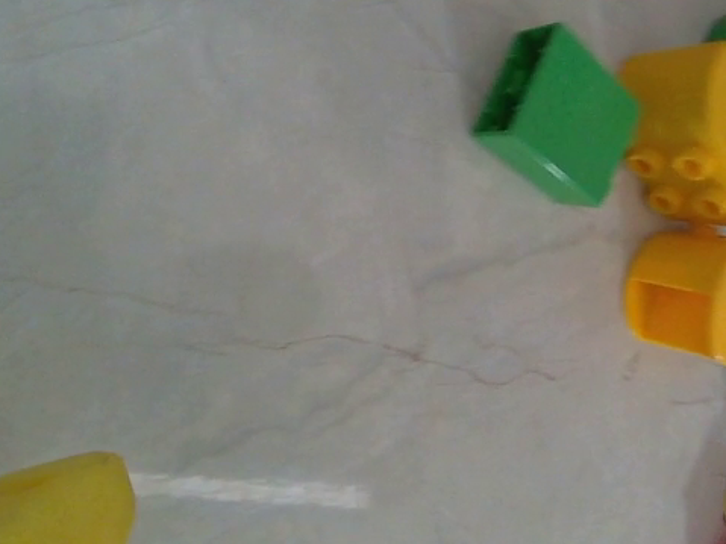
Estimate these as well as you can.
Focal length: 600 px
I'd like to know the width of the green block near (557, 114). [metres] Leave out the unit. 0.041
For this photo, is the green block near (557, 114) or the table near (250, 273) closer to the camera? table
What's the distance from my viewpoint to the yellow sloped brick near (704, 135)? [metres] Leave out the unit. 0.158
